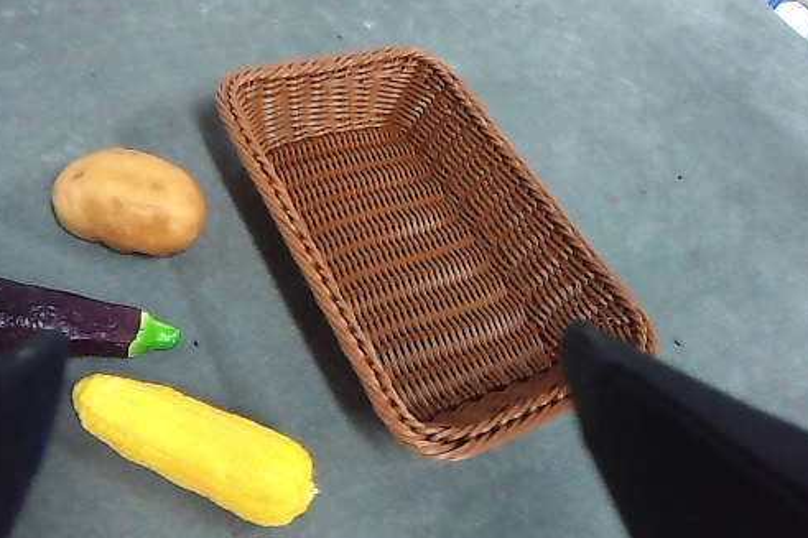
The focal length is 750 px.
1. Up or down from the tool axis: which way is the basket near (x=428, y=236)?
down
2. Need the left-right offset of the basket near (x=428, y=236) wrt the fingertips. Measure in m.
right: 0.081 m
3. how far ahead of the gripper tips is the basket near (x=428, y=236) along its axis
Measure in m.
0.380 m
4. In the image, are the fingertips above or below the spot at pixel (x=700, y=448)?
above
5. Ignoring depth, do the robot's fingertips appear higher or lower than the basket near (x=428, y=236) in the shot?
lower
